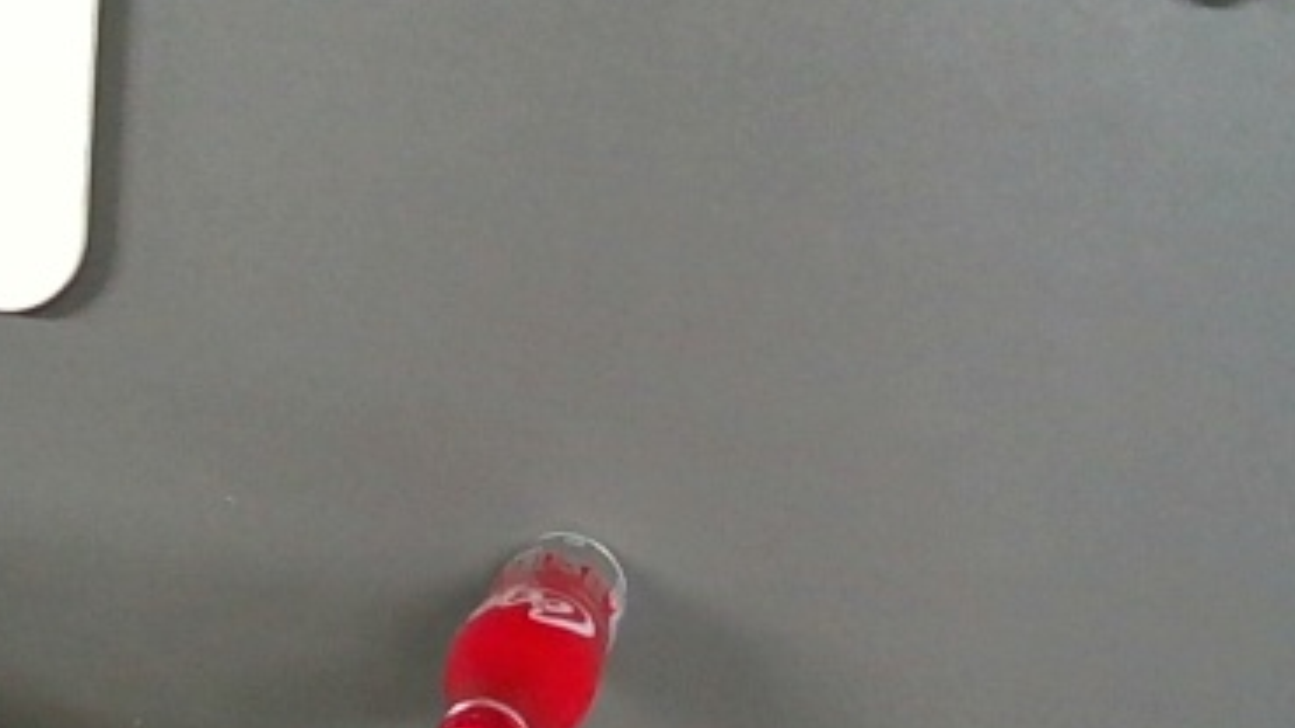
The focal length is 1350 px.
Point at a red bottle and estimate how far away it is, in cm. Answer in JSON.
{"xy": [526, 663], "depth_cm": 43.5}
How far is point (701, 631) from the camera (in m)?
0.573
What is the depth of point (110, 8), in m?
0.530
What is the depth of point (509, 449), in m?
0.561
